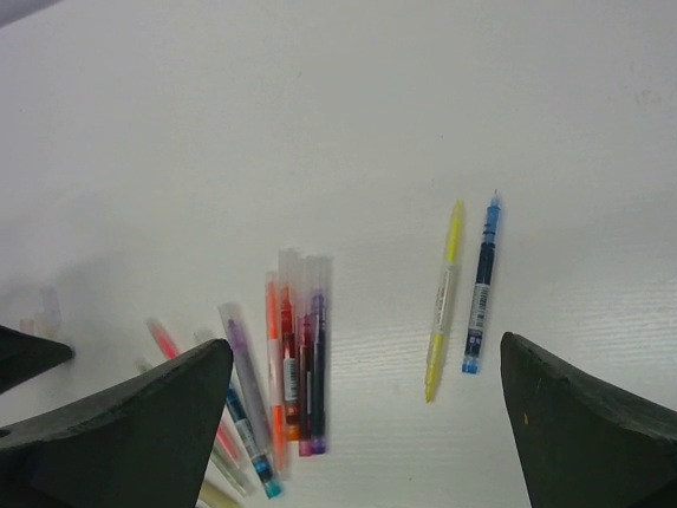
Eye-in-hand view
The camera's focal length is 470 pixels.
Relative to the gripper, how far over to the left or right is the blue pen @ 481,284?
Answer:
Right by 0.071 metres
Does the hand's line of travel pass the yellow pen @ 443,301 at a distance of 0.05 metres or less? Return a boolean.
Answer:
False
What is the distance between the camera and the yellow pen @ 443,301?
Answer:
0.309 metres
How much approach distance remains between the fingertips and the blue pen @ 481,284?
Answer:
0.113 metres
